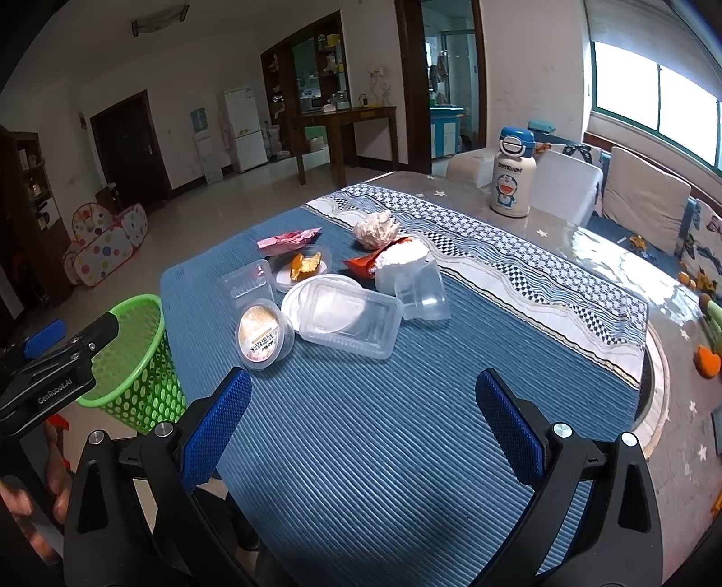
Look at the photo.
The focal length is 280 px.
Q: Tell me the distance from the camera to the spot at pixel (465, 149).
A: roughly 358.0 cm
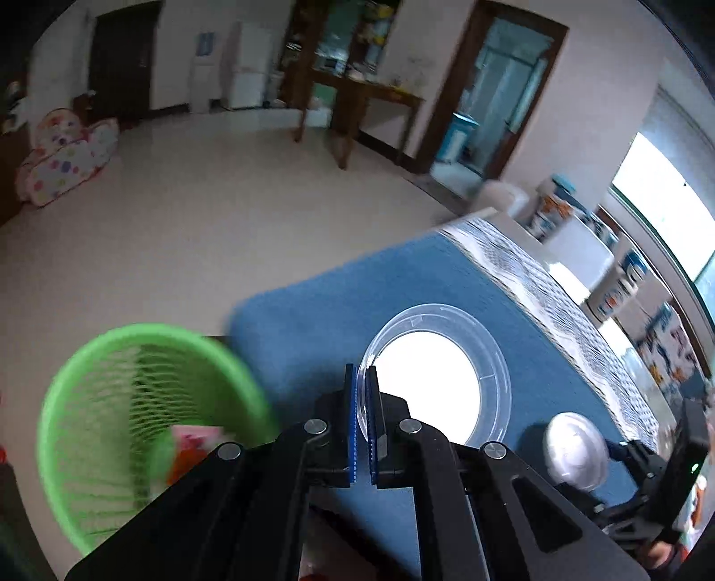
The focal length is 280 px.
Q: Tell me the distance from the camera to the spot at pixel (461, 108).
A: roughly 307.5 cm
